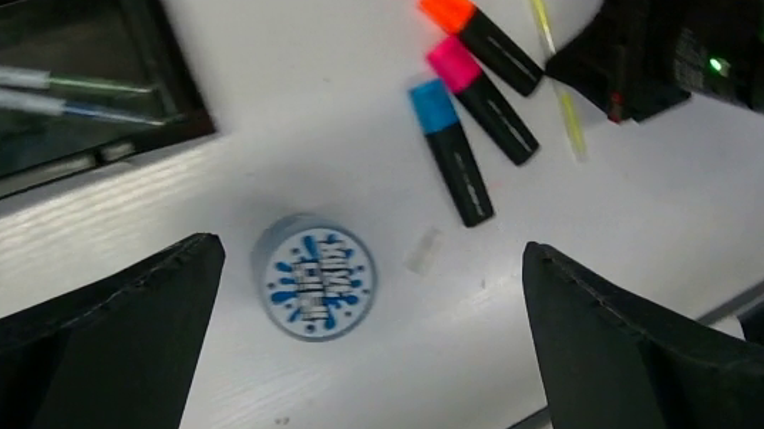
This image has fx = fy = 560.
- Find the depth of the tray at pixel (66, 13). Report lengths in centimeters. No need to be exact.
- Around 32 cm
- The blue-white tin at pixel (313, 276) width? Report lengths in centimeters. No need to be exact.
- Around 6 cm
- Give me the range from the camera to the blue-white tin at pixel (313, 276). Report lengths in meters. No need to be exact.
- Around 0.29 m
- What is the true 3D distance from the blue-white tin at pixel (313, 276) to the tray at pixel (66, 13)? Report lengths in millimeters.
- Around 208 mm
